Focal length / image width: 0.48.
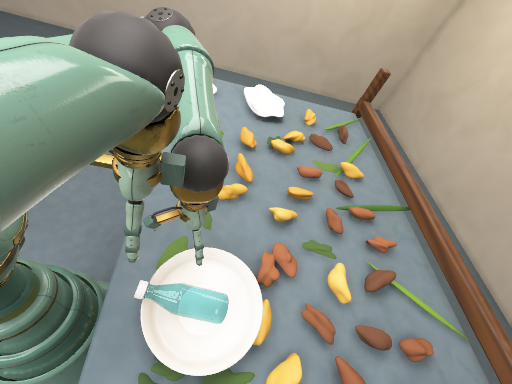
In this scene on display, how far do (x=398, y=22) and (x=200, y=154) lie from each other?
10.819 feet

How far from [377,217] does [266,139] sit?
533 mm

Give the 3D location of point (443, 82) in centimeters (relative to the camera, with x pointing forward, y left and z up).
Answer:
(257.0, -190.0, 111.0)

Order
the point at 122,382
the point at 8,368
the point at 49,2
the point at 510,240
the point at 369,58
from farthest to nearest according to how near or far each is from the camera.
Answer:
the point at 369,58
the point at 49,2
the point at 510,240
the point at 8,368
the point at 122,382

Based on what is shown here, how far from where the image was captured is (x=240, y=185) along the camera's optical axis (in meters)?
0.807

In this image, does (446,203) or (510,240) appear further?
(446,203)

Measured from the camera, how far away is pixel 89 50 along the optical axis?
13.5cm

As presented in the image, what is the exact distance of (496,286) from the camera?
1.903m

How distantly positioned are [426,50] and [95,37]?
3.668m

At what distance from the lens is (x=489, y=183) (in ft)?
6.709

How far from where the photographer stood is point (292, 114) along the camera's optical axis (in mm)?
1250

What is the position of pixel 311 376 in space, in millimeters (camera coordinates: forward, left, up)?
(571, -125, -415)

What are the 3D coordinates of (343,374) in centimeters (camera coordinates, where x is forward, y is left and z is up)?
(56.1, -19.4, -40.4)

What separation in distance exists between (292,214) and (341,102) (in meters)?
2.904

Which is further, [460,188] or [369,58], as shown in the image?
[369,58]

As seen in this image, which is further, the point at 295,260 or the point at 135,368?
the point at 295,260

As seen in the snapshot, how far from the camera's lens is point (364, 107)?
1385 millimetres

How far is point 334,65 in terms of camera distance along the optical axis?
2.944 m

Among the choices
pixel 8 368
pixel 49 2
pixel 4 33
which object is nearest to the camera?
pixel 8 368

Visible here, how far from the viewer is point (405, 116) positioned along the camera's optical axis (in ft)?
9.799

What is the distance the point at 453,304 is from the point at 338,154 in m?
1.516

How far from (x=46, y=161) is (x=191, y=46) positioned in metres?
0.317

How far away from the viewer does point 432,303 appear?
78.8cm
